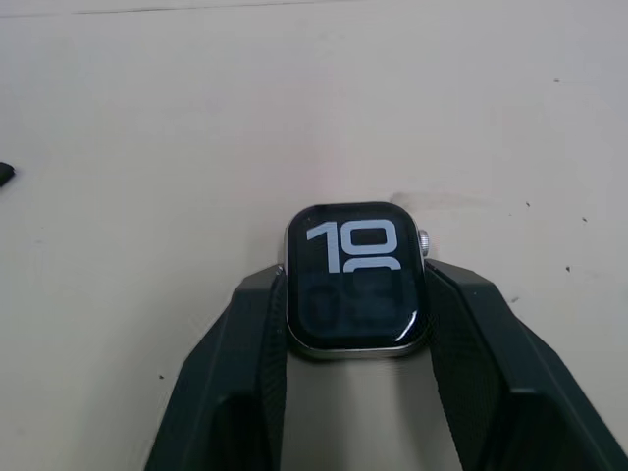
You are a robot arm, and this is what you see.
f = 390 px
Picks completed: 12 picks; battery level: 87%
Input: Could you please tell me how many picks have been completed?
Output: 12 picks
Input: Which lies at the greater depth: the spot at pixel <499, 305> or the spot at pixel <299, 390>?
Output: spot at pixel <299, 390>
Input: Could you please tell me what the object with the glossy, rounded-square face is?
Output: It is a smartwatch.
Input: Compute the depth of the watch at <355, 277> in camera coordinates. [inches] Number only.
Output: 3.7
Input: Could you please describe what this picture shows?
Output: Two dark gripper fingers are on either side of a smartwatch without a visible strap, over a pale, speckled surface.
Input: Could you estimate how far the spot at pixel <471, 276> is from the camera? [inches] Number only.
Output: 3.3
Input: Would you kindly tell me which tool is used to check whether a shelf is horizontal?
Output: A spirit level.
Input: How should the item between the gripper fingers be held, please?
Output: Gently, by its sides.
Input: How far is the spot at pixel <443, 352> away from the watch at <355, 277>? [inches] Number only.
Output: 1.0
